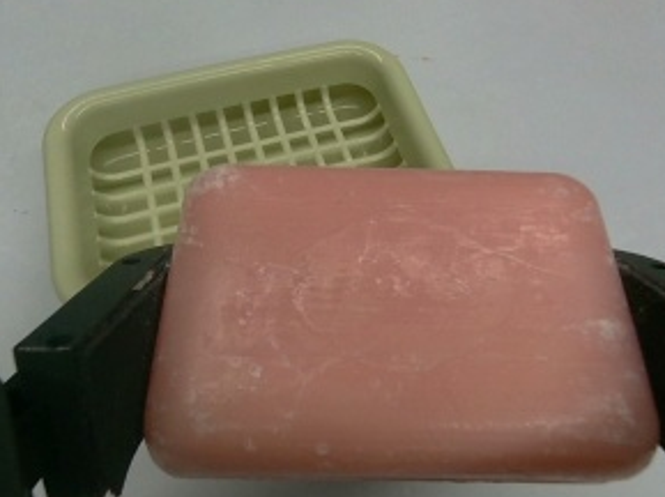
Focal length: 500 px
Q: Is the pink soap bar narrow enough for a 1.2 inches grip?
A: Nope.
Q: Which way does the pink soap bar need to move relative to the camera to reach the green soap dish at <307, 106>, farther or closer?
A: Farther.
Q: Relative to the photo, should the green soap dish at <307, 106> be pushed down or up so it arrives at the pink soap bar?
A: Down.
